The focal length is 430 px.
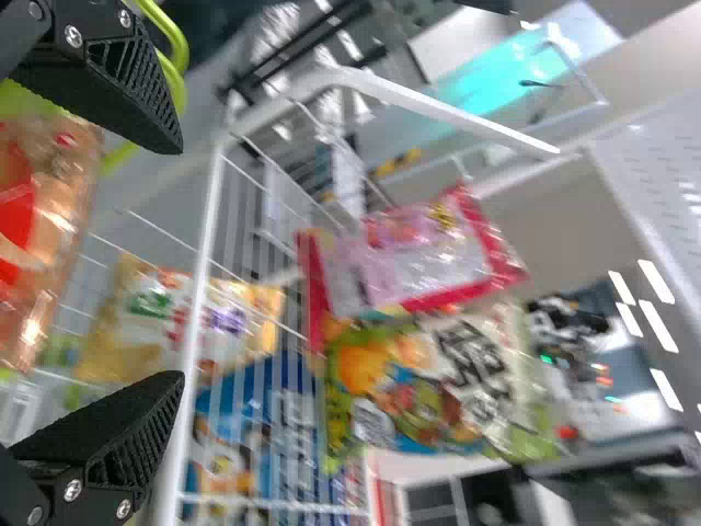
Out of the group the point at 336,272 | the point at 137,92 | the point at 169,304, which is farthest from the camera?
the point at 169,304

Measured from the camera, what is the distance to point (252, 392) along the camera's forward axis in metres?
0.490

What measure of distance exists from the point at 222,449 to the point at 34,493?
0.418 meters

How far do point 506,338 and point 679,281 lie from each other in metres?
0.163

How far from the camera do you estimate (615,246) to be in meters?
2.143

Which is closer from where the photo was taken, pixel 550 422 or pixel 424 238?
pixel 550 422

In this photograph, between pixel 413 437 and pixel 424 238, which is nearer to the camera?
pixel 413 437

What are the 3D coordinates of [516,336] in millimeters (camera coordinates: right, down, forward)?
(161, 77, 430)

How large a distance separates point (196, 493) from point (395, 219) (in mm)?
369

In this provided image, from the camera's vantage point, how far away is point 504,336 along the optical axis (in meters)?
0.430

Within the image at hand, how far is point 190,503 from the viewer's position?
1.443 feet

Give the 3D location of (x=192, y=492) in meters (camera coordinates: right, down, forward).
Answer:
(-0.169, 0.242, 0.445)

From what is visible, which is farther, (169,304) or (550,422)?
(169,304)

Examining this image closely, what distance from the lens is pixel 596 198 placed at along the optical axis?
2.038m

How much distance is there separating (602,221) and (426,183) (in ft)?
2.970

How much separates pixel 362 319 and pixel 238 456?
19.8cm

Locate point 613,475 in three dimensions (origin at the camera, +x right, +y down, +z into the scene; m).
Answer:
(1.820, 1.515, 3.009)

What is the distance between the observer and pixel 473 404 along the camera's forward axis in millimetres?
393

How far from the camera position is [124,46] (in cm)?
11.8

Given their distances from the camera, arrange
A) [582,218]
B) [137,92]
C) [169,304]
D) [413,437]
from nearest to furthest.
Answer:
[137,92] → [413,437] → [169,304] → [582,218]

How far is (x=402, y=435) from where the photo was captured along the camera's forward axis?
1.292 ft

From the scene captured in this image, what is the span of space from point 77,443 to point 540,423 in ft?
1.262

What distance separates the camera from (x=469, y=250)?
47.9 centimetres
